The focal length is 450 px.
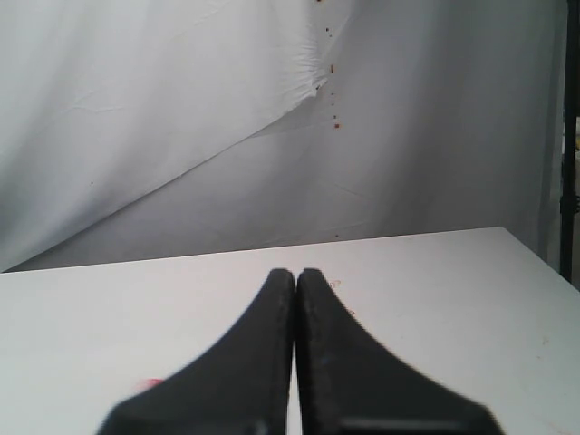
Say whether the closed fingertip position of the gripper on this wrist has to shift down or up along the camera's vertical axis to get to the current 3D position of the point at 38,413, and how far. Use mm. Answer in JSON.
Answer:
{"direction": "down", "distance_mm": 164}

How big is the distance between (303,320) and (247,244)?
2.492 feet

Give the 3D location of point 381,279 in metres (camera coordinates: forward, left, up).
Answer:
(0.580, -0.121, -0.107)

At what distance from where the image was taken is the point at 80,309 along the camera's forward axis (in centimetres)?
57.4

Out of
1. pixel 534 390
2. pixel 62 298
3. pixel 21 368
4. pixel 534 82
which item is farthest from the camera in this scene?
pixel 534 82

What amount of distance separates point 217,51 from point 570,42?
55.1 cm

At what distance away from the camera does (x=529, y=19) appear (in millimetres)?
711

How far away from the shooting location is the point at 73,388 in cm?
43.9

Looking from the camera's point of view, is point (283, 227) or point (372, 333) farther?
point (283, 227)

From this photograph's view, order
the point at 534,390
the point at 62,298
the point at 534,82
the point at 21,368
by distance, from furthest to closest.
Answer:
the point at 534,82
the point at 62,298
the point at 21,368
the point at 534,390

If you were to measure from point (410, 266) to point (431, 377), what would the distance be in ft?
0.677

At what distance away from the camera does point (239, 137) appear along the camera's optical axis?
2.493 ft

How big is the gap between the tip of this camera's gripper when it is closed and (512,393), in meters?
0.353

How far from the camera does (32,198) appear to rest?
775 mm

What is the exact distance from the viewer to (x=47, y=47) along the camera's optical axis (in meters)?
0.688

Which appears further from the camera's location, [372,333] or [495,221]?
[495,221]

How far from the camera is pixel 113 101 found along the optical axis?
72.3 centimetres

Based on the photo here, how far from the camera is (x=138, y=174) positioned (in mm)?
774

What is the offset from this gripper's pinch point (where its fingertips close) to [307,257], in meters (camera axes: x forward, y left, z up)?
(0.531, -0.026, -0.055)

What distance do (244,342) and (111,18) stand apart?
2.344 ft

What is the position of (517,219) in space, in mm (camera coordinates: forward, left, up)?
(847, -429, -42)

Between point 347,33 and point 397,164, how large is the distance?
240mm

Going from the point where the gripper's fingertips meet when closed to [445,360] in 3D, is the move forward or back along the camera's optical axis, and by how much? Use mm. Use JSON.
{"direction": "forward", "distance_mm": 311}

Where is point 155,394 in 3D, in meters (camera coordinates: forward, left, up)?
(0.062, 0.018, -0.027)

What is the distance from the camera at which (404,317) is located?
0.500 metres

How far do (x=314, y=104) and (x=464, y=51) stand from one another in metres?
0.255

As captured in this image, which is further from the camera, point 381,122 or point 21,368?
point 381,122
